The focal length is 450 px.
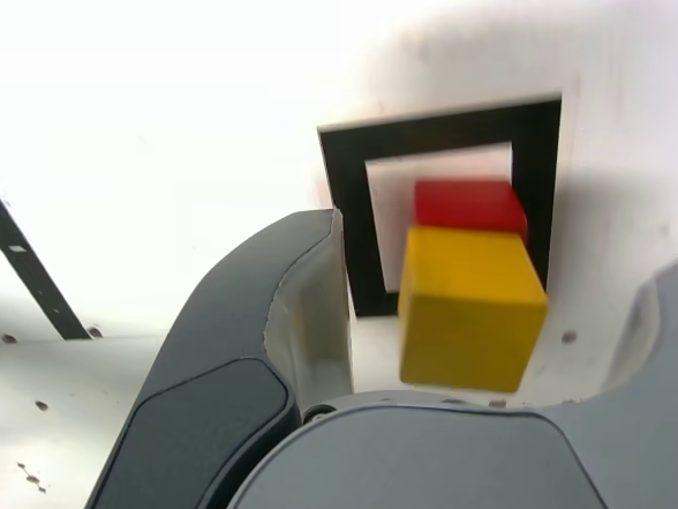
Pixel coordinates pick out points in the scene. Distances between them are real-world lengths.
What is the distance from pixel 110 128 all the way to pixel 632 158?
0.733 feet

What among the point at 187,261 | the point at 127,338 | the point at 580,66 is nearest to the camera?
the point at 580,66

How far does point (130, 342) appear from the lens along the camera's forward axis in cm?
27.6

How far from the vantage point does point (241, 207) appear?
0.21m

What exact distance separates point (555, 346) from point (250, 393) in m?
0.22

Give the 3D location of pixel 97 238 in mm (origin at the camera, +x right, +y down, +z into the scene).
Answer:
(-127, -9, 234)

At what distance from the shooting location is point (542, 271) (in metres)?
0.22

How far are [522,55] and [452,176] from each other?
0.172ft

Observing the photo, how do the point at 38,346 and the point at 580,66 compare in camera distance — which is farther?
the point at 38,346

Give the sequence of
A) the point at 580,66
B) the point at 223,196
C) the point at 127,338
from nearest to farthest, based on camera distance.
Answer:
the point at 580,66
the point at 223,196
the point at 127,338

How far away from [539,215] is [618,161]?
0.04m

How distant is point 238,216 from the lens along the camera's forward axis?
21.8cm

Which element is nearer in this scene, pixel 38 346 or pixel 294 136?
pixel 294 136

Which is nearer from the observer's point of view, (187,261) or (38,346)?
(187,261)

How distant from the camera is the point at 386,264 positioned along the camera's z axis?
0.735 feet

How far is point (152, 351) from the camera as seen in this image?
0.28 metres

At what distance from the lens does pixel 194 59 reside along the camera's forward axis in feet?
0.59

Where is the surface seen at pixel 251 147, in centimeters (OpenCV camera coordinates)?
(-3.8, -4.7, 19.7)

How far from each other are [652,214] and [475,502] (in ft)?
0.64

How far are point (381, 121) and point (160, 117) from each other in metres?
0.10

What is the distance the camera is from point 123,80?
0.19 meters

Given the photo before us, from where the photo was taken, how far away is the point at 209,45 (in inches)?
6.92

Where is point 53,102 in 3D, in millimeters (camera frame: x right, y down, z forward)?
(-125, -67, 195)
